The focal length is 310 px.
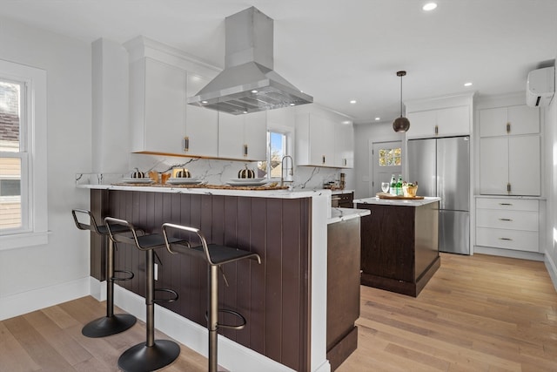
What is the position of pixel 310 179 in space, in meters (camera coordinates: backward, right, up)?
(-6.02, 0.61, 0.12)

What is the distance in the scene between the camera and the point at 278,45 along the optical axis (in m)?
3.16

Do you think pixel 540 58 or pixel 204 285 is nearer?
pixel 204 285

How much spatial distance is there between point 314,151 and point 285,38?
2.79 m

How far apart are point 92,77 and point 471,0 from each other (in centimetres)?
340

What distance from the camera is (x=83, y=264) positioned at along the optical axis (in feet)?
10.2

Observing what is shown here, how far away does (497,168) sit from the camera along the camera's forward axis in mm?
5000

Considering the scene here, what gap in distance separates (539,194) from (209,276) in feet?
17.3

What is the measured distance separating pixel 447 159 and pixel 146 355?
16.2 ft

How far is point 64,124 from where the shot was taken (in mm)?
2959

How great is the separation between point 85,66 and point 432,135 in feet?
16.2

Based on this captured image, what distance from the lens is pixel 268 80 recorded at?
2.40 metres

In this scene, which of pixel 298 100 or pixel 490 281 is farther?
pixel 490 281

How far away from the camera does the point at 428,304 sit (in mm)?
2912

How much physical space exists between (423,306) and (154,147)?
3000mm

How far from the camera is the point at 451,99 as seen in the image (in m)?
5.01

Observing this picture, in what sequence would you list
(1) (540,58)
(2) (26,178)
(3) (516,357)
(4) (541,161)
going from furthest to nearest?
(4) (541,161) > (1) (540,58) > (2) (26,178) > (3) (516,357)

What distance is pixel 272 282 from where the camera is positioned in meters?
1.72

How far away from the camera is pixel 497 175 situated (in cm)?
500

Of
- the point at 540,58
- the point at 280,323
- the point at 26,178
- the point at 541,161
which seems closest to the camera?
the point at 280,323

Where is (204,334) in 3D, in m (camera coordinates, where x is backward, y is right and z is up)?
(-2.06, -0.48, -0.98)

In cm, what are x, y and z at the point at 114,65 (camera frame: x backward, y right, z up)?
(-311, -163, 119)

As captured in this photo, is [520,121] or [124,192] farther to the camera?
[520,121]
